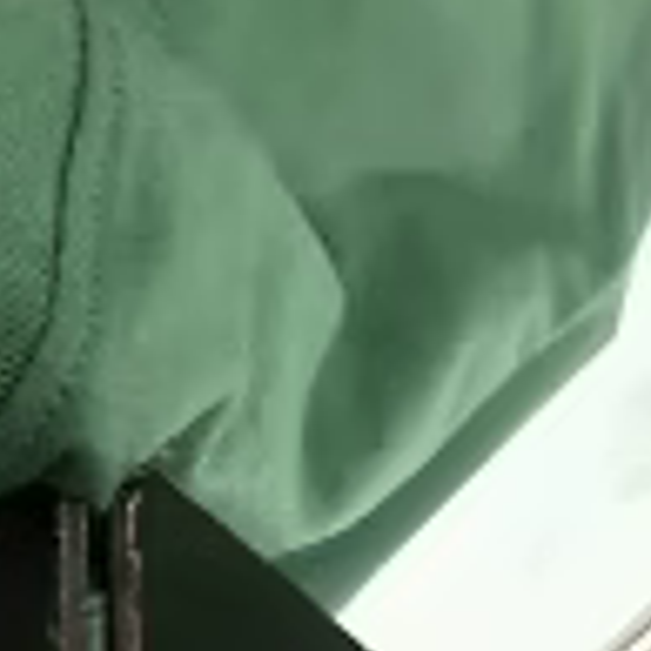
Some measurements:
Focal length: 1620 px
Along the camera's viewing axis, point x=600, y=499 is 19in out.
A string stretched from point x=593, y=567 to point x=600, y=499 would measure 1in.
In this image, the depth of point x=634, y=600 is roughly 20in.
